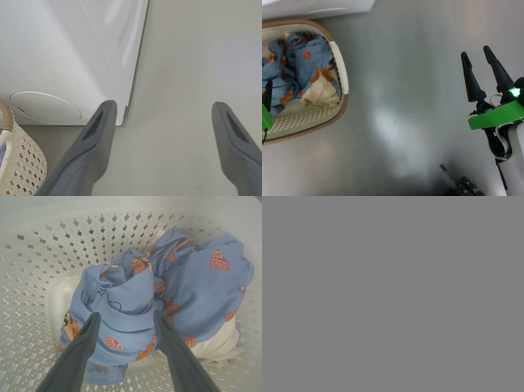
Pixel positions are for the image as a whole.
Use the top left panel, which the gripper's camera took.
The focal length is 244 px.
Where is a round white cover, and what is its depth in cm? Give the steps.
Pixel: (45, 107)
Opposite edges: (10, 97), (79, 120)
Size in pixels = √((79 − 10)² + (120 − 97)²) = 73 px
Real size ≈ 10.4 cm
Distance = focal length × real size ÷ size in pixels = 244 × 10.4 ÷ 73 = 34.8 cm
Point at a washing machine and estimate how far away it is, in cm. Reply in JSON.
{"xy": [14, 14], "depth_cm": 22.5}
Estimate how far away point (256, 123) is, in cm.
37.4
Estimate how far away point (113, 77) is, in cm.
36.6
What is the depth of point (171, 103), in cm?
42.6
